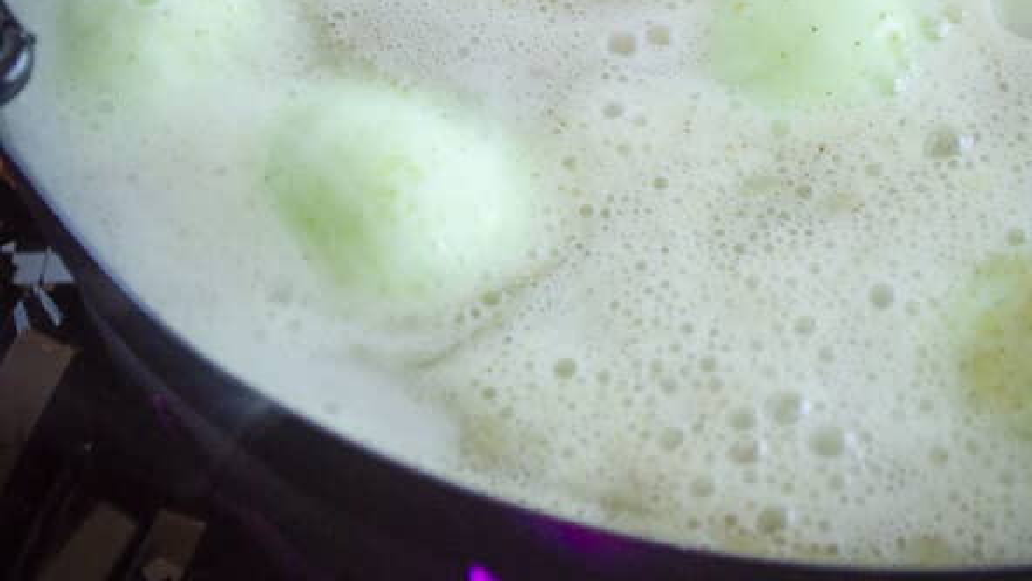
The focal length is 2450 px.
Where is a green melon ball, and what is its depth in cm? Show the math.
Location: (401, 196)
Opposite edges: (274, 138), (530, 248)
Apparent size = √((530 - 274)² + (248 - 138)²) = 279 px
True size ≈ 4.8 cm
Depth = focal length × true size / apparent size = 2450 × 4.8 / 279 = 42.2 cm
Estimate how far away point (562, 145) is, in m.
0.45
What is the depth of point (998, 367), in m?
0.41
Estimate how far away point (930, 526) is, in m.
0.39
